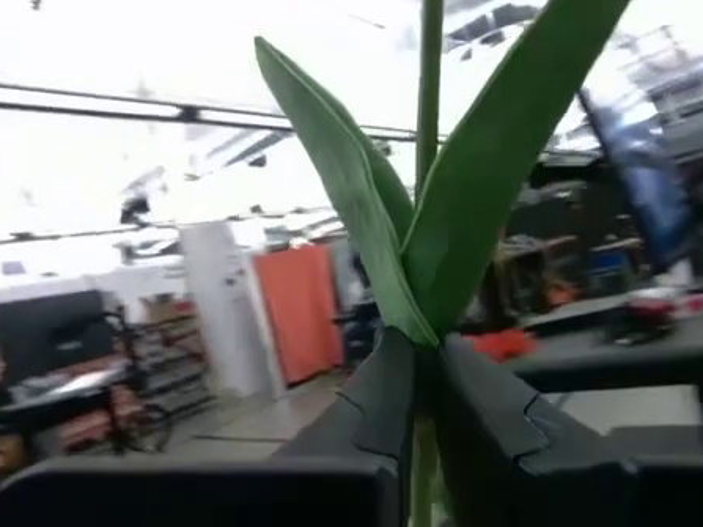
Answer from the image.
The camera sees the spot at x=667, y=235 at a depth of 0.80 meters.
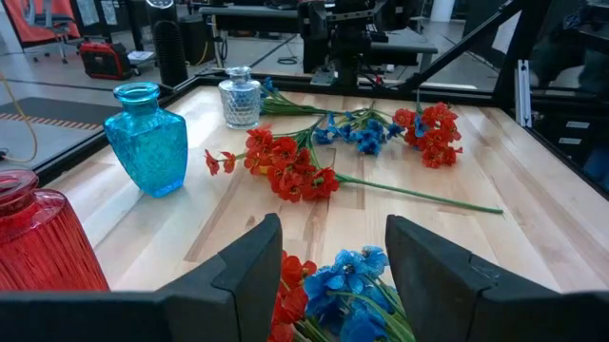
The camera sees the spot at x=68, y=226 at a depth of 0.19 meters.
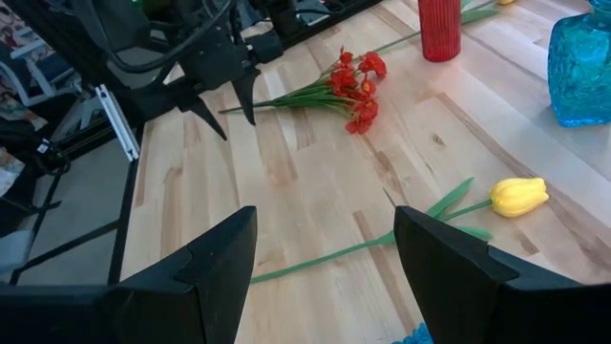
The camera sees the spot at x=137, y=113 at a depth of 0.64 meters.
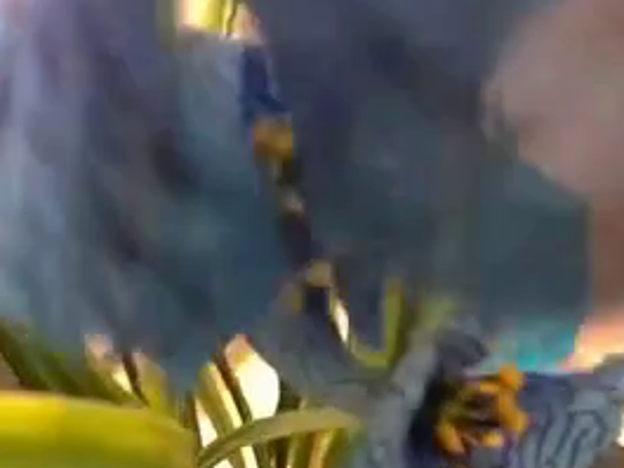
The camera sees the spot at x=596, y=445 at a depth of 0.08 meters.
